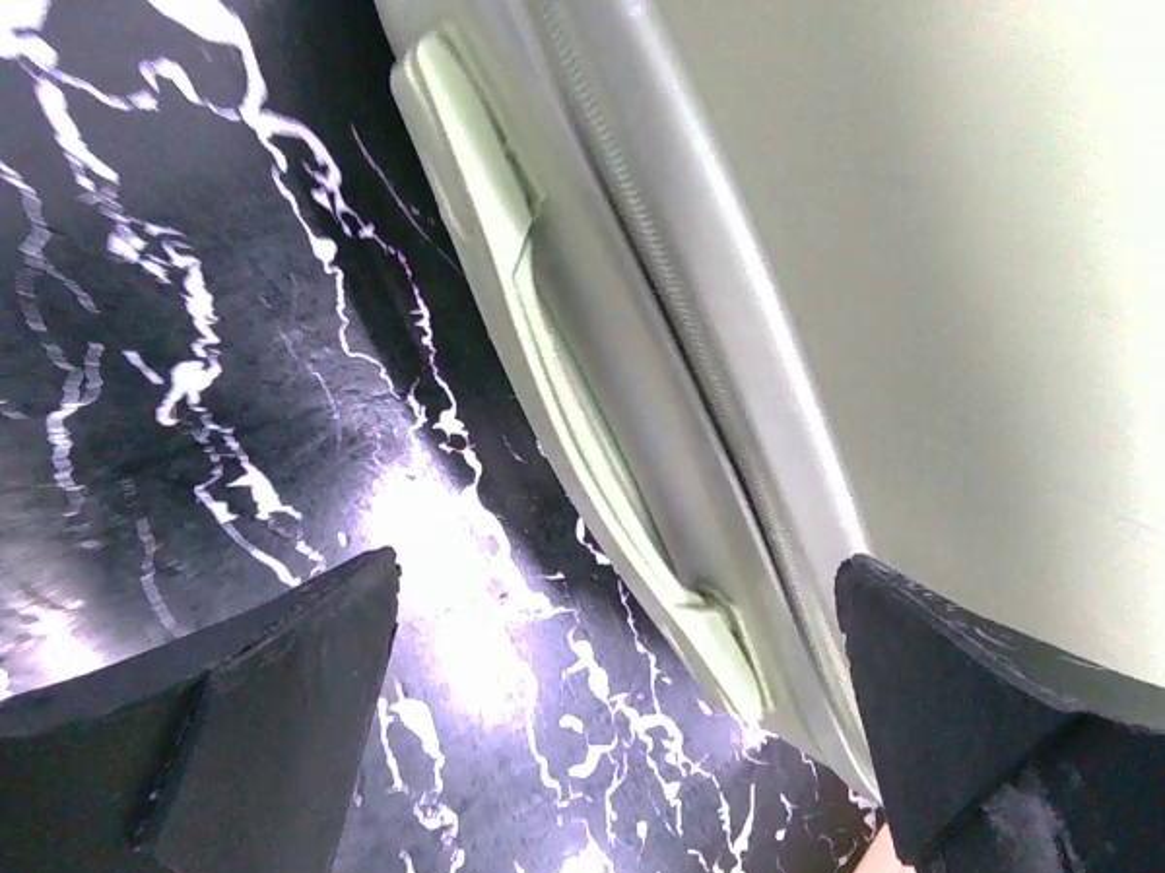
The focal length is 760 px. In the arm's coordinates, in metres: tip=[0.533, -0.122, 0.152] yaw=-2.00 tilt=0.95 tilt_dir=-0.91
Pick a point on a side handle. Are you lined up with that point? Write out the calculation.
Side handle: at (564, 408)
Where the gripper would land, going straight down: (407, 505)
Offset right in the picture ≈ 0.019 m
Offset up in the picture ≈ 0.033 m
Picture right, in the arm's axes = (cos(yaw), sin(yaw)) = (cos(-2.00), sin(-2.00)) = (-0.416, -0.909)
Picture up, in the arm's axes = (-sin(yaw), cos(yaw)) = (0.909, -0.416)
Move = offset right × picture right + offset up × picture up = 0.019 × (-0.416, -0.909) + 0.033 × (0.909, -0.416) = (0.022, -0.031) m
Goal = tip + move = (0.533, -0.122) + (0.022, -0.031) = (0.555, -0.153) m
Distance to move = √(0.022² + (-0.031)²) = 0.038 m
Lined up (within 0.02 m)? 0.038 ≥ 0.02, so no
